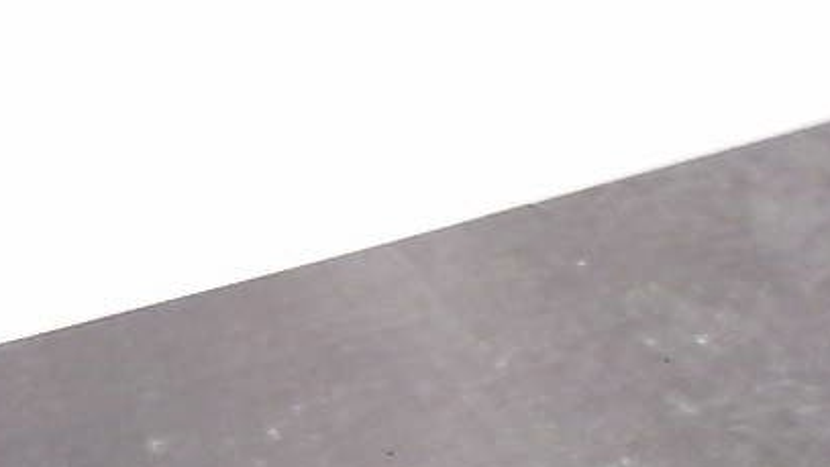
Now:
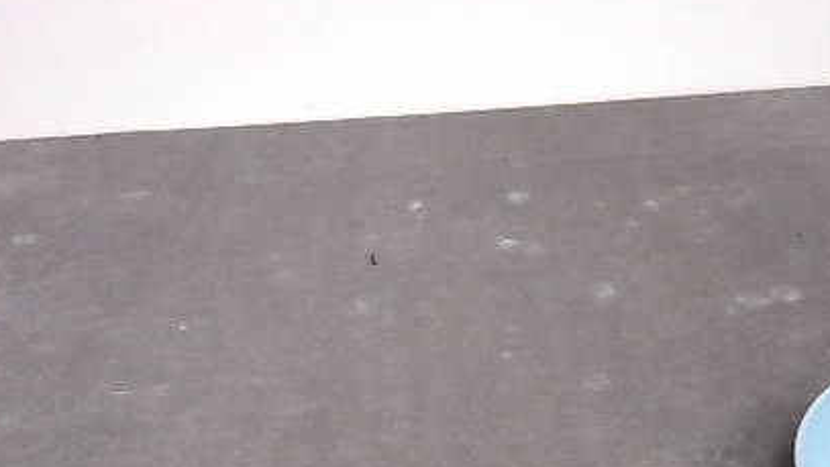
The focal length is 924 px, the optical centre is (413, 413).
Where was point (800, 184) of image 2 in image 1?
[389, 387]
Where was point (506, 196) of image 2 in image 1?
[145, 449]
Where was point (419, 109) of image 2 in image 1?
[47, 332]
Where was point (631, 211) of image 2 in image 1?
[256, 449]
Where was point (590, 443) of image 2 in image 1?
out of view
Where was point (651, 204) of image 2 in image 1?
[272, 438]
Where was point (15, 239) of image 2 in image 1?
out of view
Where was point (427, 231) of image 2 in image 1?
out of view
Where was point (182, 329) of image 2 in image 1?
out of view
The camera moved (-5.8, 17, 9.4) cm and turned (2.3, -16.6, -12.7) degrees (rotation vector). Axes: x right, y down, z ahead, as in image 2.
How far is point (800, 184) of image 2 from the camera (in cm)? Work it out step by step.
Match in image 1: (389, 387)
Lens distortion: small
Without the rotation = (389, 387) rotated by (-2.3, 16.6, 12.7) degrees = (663, 449)
Shift in y = 449 - 184 = 265 px
Pixels from centre = 449 - 413 = 36 px
Depth = (focal length × move down - pixels from centre × move ahead) / shift = (924 × 17 - 36 × 9.4) / 265 = (15708 - 338.4) / 265 = 15369.6 / 265 = 58.0 cm
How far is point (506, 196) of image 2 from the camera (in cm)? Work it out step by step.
Match in image 1: (145, 449)
Lens distortion: small
Without the rotation = (145, 449) rotated by (-2.3, 16.6, 12.7) degrees = (412, 455)
Shift in y = 455 - 196 = 259 px
Pixels from centre = 455 - 413 = 42 px
Depth = (focal length × move down - pixels from centre × move ahead) / shift = (924 × 17 - 42 × 9.4) / 259 = (15708 - 394.8) / 259 = 15313.2 / 259 = 59.1 cm
